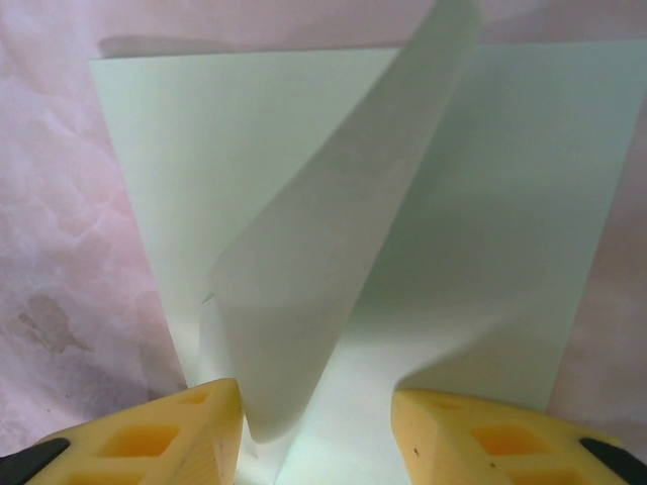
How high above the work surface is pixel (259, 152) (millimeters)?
Approx. 0 mm

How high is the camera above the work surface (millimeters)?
Approx. 60 mm

